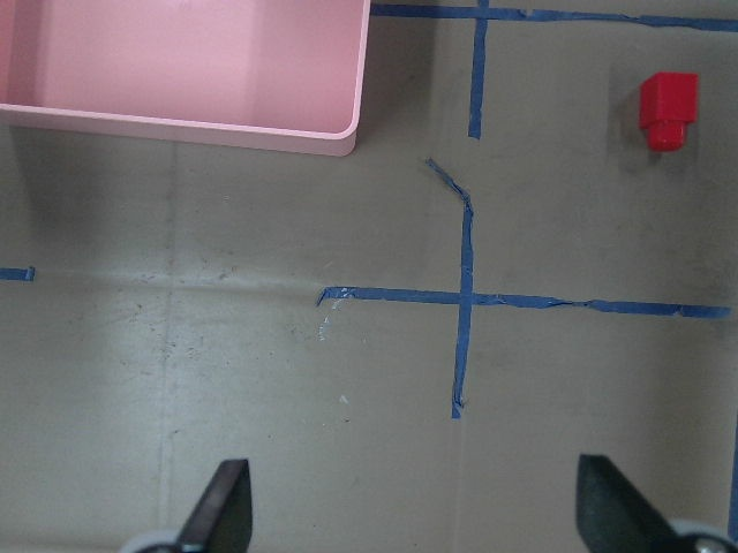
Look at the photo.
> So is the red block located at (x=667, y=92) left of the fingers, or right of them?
Right.
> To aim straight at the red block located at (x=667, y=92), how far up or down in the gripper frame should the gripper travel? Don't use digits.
Up: seven inches.
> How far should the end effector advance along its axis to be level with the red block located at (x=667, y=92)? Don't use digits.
Eleven inches.
